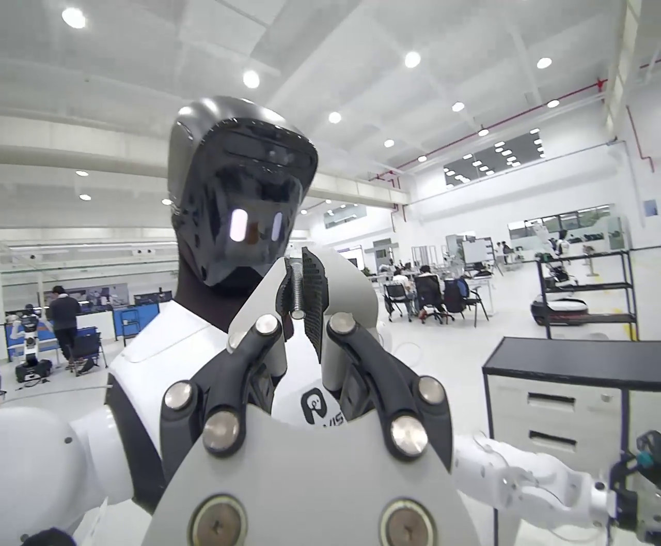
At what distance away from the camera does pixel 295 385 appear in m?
0.264

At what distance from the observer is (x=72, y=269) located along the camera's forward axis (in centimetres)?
523.5

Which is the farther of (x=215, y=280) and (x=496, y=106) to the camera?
(x=496, y=106)

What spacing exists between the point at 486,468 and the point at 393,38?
4.732 meters

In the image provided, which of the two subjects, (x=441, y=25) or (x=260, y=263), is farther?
(x=441, y=25)

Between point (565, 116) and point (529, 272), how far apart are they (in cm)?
378.4

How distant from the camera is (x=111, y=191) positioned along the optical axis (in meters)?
4.870

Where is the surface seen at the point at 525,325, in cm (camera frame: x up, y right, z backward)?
(-80.3, 281.6, -309.4)

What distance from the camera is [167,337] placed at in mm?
276

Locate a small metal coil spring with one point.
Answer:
(296, 290)

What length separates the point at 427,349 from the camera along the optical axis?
3.193m

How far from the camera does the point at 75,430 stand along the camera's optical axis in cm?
22.1

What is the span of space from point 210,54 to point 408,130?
423.5cm

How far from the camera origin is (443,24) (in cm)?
313.4

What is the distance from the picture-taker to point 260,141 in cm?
24.3

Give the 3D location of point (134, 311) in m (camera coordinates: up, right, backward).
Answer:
(-0.978, -3.889, -5.297)

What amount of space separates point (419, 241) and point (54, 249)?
29.067 ft

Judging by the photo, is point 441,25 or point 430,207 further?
point 430,207
